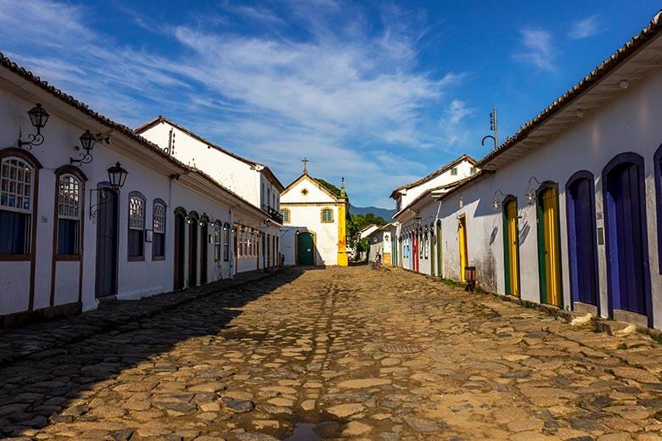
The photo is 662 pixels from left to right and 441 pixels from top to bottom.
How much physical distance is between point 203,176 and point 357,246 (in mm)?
44086

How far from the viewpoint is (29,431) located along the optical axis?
3186 mm

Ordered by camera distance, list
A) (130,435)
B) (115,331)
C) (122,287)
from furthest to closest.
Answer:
1. (122,287)
2. (115,331)
3. (130,435)

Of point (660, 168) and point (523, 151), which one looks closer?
point (660, 168)

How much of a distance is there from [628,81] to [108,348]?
6.70 m

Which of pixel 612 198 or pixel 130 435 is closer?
pixel 130 435

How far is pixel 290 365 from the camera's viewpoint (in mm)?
5238

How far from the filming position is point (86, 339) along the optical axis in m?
6.32

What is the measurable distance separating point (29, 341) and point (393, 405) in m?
4.35

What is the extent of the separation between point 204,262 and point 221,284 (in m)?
0.91

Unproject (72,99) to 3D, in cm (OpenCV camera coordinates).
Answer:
(-378, -177, 748)

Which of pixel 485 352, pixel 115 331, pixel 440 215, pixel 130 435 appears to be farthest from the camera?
pixel 440 215

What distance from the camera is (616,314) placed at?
640 centimetres

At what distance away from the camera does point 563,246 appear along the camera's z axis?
8.08 meters

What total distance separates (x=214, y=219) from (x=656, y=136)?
1453cm

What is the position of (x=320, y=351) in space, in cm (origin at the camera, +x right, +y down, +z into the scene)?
(-12, 154, 600)

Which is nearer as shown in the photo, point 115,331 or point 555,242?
point 115,331

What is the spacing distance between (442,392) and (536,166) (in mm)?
6216

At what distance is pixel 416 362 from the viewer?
529 centimetres

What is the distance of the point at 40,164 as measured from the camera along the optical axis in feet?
24.1

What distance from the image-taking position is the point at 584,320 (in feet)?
22.8

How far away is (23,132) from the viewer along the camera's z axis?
22.9 ft

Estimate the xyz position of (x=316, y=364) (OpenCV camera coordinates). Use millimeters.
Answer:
(-155, 1501, 5328)
